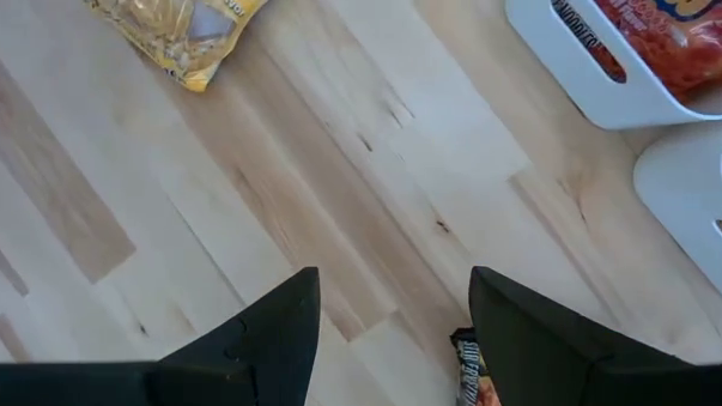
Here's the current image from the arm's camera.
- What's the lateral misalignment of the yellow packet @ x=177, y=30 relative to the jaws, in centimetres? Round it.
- left 13 cm
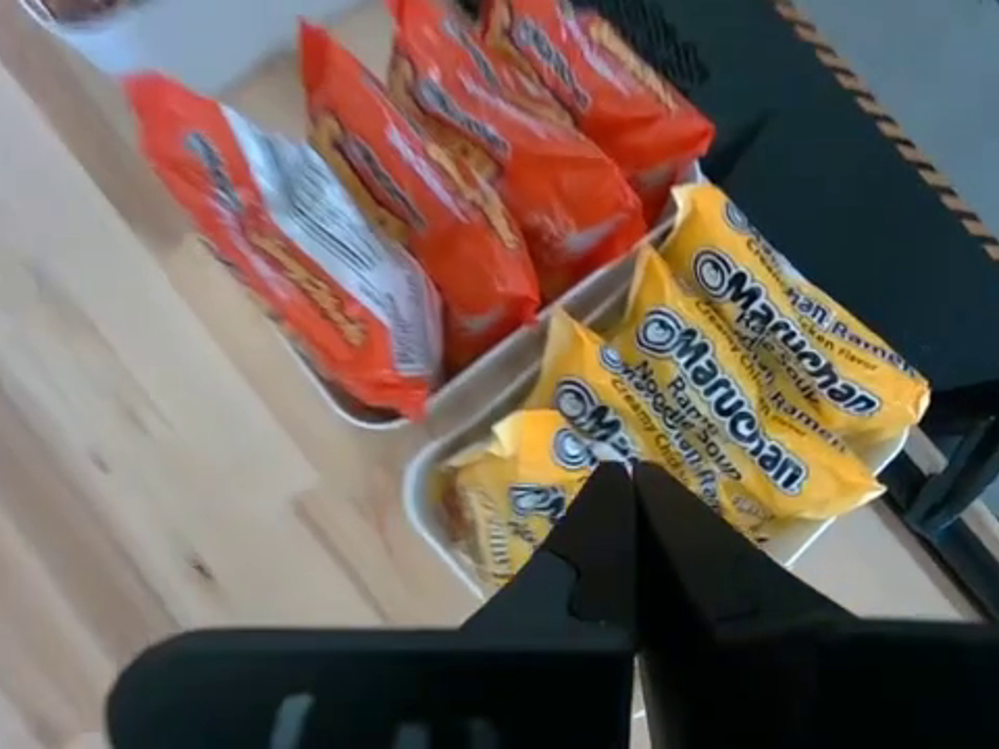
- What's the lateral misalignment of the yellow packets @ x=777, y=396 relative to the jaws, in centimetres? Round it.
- right 8 cm
